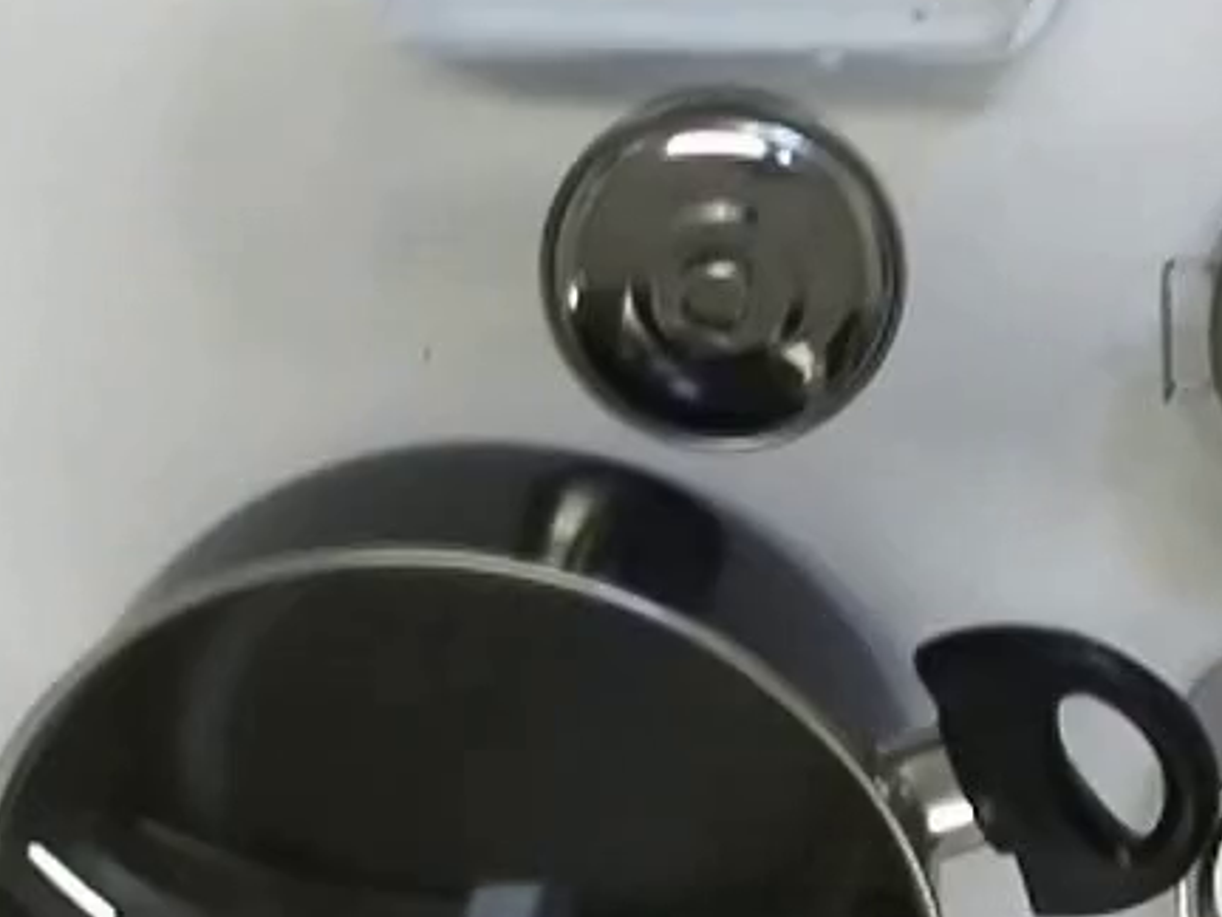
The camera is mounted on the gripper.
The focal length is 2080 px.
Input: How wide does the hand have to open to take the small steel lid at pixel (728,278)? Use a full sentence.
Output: Measured across, the small steel lid at pixel (728,278) comes to 0.091 meters.
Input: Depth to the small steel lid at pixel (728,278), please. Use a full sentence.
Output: Along the camera's viewing axis, the small steel lid at pixel (728,278) is 0.529 meters out.
